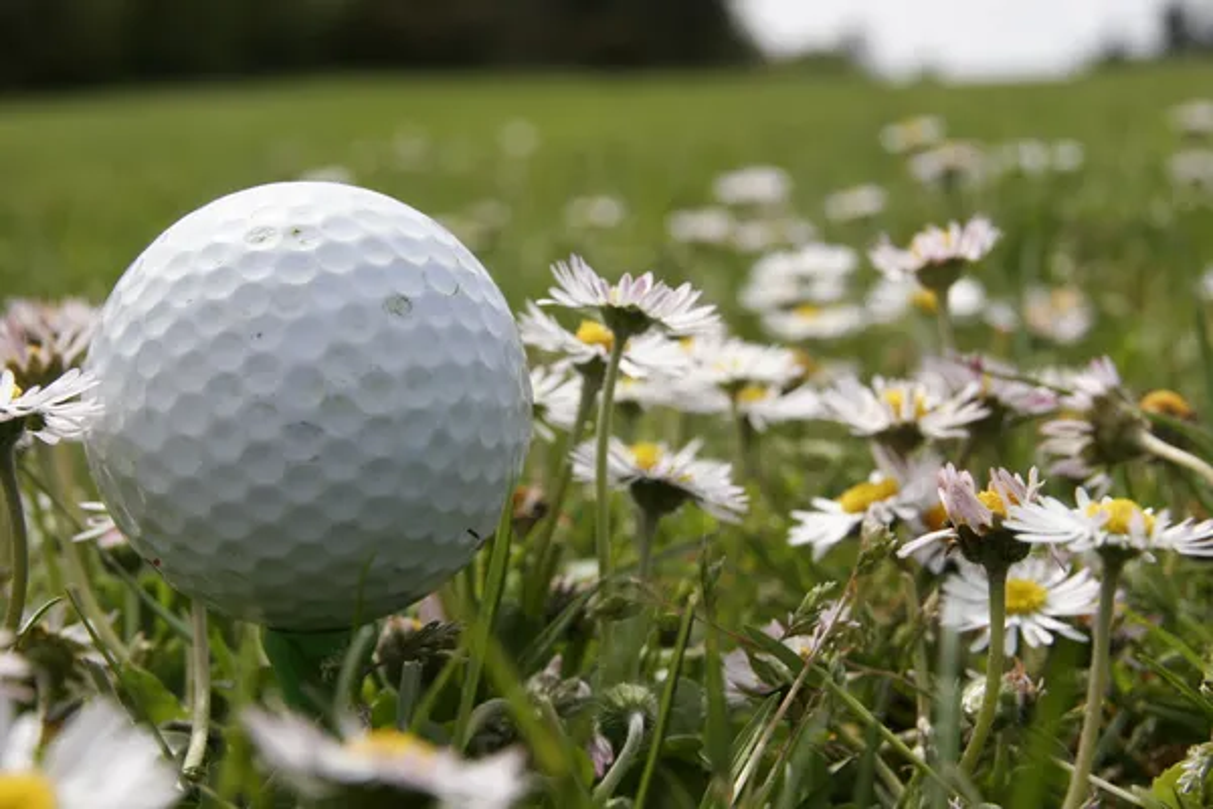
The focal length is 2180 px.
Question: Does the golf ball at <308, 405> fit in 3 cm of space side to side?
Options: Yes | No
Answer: No

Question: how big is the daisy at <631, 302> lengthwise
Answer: 1.7 cm

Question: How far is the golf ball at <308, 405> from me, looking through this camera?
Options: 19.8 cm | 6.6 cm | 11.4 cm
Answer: 19.8 cm

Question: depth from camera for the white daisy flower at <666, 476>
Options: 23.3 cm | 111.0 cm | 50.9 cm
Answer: 23.3 cm

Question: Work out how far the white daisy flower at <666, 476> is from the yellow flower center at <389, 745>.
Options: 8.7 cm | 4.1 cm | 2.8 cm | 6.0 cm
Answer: 8.7 cm

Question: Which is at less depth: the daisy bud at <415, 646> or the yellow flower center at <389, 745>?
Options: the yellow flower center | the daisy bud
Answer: the yellow flower center

